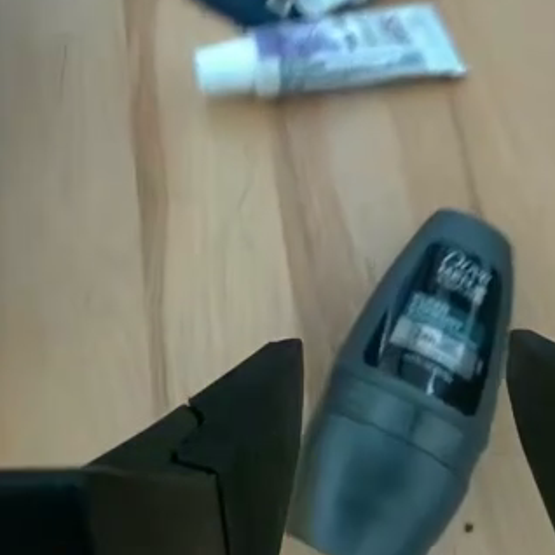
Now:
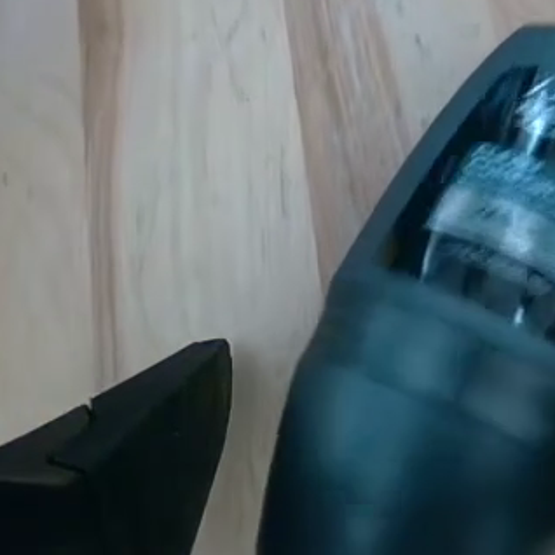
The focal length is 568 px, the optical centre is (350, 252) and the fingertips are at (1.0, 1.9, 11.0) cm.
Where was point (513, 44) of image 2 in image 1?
[433, 224]
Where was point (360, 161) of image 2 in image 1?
[327, 288]
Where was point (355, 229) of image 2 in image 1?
[325, 330]
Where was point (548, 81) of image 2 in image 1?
[454, 253]
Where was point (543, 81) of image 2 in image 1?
[451, 253]
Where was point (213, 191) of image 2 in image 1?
[231, 308]
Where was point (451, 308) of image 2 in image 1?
[401, 388]
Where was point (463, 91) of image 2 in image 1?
[404, 255]
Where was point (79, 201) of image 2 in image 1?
[140, 313]
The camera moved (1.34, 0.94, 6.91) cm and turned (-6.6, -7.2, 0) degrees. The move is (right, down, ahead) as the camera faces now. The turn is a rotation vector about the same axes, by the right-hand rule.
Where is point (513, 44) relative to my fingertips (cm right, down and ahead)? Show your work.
Same point in image 1: (433, 224)
Lens distortion: small
Without the rotation = (433, 224) rotated by (6.6, 7.2, 0) degrees = (509, 156)
Parallax in y = 156 - 44 = 112 px
Pixels from centre = 156 - 252 = -96 px
Depth = (focal length · move down - pixels from centre · move ahead) / parallax = (568 · 0.94 - (-96) · 6.91) / 112 = (533.92 - (-663.36)) / 112 = 1197.28 / 112 = 10.7 cm
Right of the camera = (x - centre x) · depth / focal length = (513 - 350) · 10.7 / 568 = 3.1 cm
Down from the camera = (y - centre y) · depth / focal length = (44 - 252) · 10.7 / 568 = -3.9 cm
Offset = (right, down, depth) - fingertips = (3.1, -3.9, 10.7) - (1.0, 1.9, 11.0) = (2.1, -5.8, -0.3) cm
Between the fingers? no
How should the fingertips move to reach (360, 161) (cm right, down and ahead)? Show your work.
Same point in image 1: (327, 288)
Lens distortion: small
Without the rotation = (327, 288) rotated by (6.6, 7.2, 0) degrees = (399, 222)
Parallax in y = 222 - 161 = 61 px
Pixels from centre = 222 - 252 = -30 px
Depth = (focal length · move down - pixels from centre · move ahead) / parallax = (568 · 0.94 - (-30) · 6.91) / 61 = (533.92 - (-207.3)) / 61 = 741.22 / 61 = 12.2 cm
Right of the camera = (x - centre x) · depth / focal length = (360 - 350) · 12.2 / 568 = 0.2 cm
Down from the camera = (y - centre y) · depth / focal length = (161 - 252) · 12.2 / 568 = -2.0 cm
Offset = (right, down, depth) - fingertips = (0.2, -2.0, 12.2) - (1.0, 1.9, 11.0) = (-0.8, -3.9, 1.2) cm
Between the fingers? no
